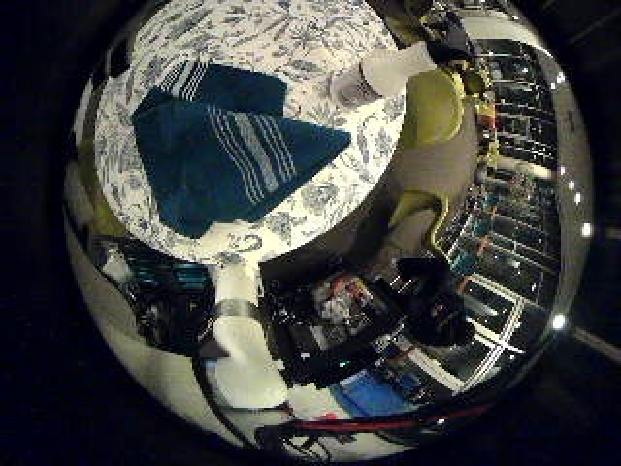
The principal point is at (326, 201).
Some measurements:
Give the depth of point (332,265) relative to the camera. Roughly 152.7 centimetres from the viewpoint.
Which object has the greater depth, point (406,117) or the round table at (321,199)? Point (406,117), it's more distant.
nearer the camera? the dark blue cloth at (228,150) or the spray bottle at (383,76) Pretty sure it's the dark blue cloth.
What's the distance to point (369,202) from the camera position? Somewhere near 156.6 centimetres.
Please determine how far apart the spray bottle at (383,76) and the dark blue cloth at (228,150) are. Around 23.6 centimetres, point to point.
